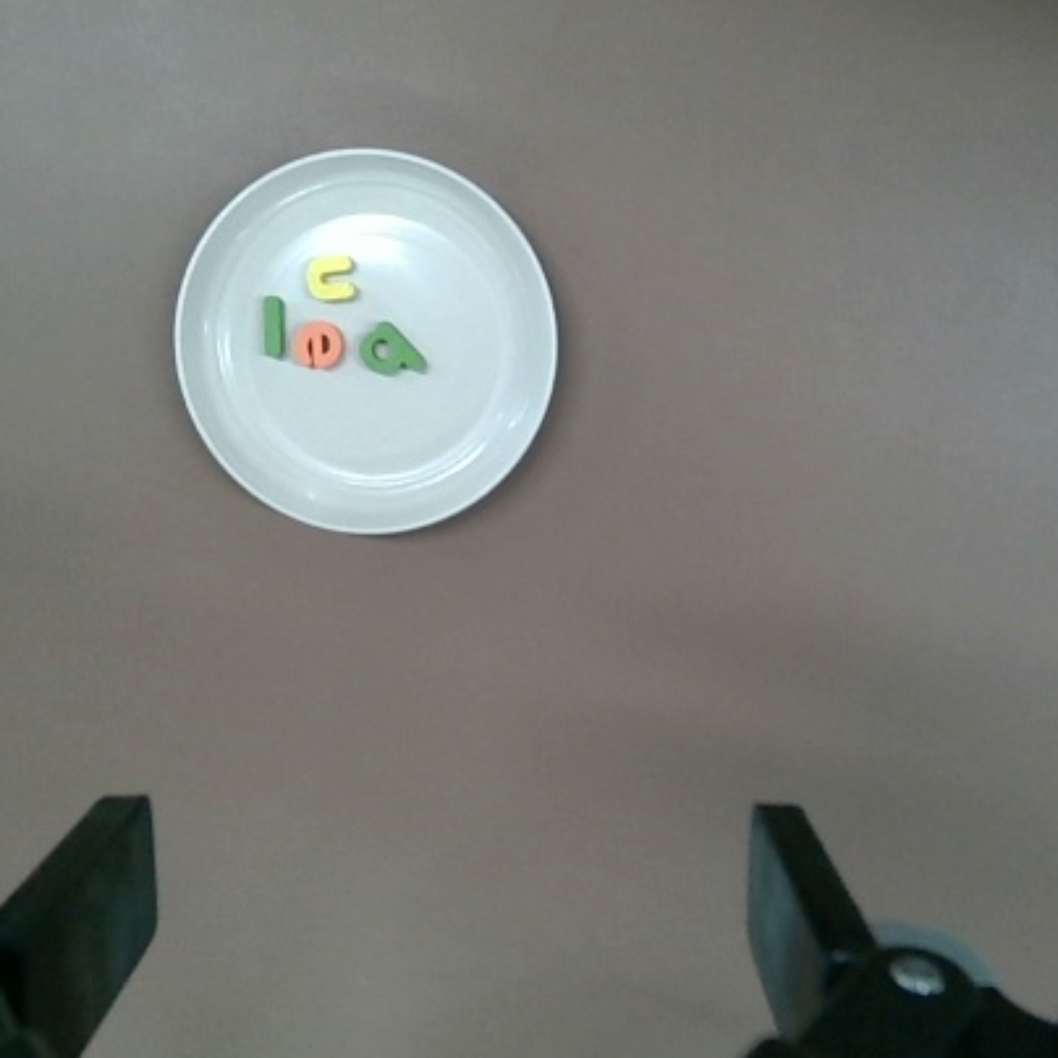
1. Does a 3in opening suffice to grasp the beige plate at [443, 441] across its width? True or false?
false
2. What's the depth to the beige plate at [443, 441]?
55.0cm
